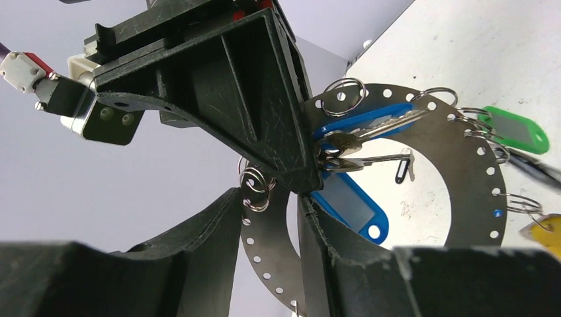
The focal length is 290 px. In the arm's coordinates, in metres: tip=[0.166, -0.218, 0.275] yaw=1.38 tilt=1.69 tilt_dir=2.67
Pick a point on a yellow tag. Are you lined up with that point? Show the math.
Yellow tag: pixel (546, 237)
Where the gripper would land if lowered vertically: (268, 194)
Gap right in the picture ≈ 0.010 m
Gap up in the picture ≈ 0.066 m (as if seen from straight overhead; perspective puts the point's pixel below the landing spot)
Picture right, in the arm's axes = (cos(yaw), sin(yaw)) = (cos(1.38), sin(1.38)) = (0.190, 0.982)
Picture up, in the arm's axes = (-sin(yaw), cos(yaw)) = (-0.982, 0.190)
Move = gap right × picture right + gap up × picture up = 0.010 × (0.190, 0.982) + 0.066 × (-0.982, 0.190) = (-0.063, 0.022) m
Goal = tip + move = (0.166, -0.218) + (-0.063, 0.022) = (0.103, -0.196) m
Distance to move = √((-0.063)² + 0.022²) = 0.067 m
Lined up (within 0.02 m)? 0.067 ≥ 0.02, so no
